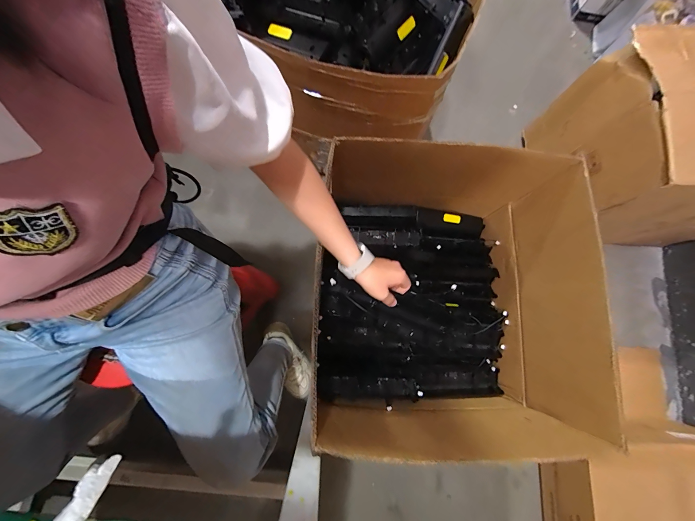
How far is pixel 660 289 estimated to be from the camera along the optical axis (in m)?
1.094

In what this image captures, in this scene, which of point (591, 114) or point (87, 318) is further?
point (591, 114)

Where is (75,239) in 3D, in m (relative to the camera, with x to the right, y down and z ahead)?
(-0.201, -0.016, 0.218)

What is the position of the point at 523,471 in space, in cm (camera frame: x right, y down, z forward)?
(58.7, 70.5, 98.4)

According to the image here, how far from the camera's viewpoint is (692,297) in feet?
3.326

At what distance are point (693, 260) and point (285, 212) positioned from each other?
1.438 m

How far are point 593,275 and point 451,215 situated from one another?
415mm

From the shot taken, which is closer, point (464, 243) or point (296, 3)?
point (296, 3)

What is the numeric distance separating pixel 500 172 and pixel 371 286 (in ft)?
1.375

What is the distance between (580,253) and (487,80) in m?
0.975

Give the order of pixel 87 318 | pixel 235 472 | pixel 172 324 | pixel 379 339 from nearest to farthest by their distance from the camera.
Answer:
pixel 87 318 → pixel 172 324 → pixel 235 472 → pixel 379 339

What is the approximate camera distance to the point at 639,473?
0.770m

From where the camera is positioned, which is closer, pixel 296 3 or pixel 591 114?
pixel 296 3

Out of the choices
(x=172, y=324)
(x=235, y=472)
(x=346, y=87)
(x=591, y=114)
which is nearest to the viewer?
(x=172, y=324)

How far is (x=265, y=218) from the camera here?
3.527ft

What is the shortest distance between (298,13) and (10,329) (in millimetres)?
758

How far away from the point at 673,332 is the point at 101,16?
5.253 ft

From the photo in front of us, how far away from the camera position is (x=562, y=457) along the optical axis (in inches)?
18.89

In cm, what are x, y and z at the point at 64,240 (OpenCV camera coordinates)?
(-20.3, -1.4, 21.2)

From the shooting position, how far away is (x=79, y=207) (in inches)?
7.93

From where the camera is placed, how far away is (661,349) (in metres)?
1.047

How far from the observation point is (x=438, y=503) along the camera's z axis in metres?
0.947

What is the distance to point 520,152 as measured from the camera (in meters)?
0.586
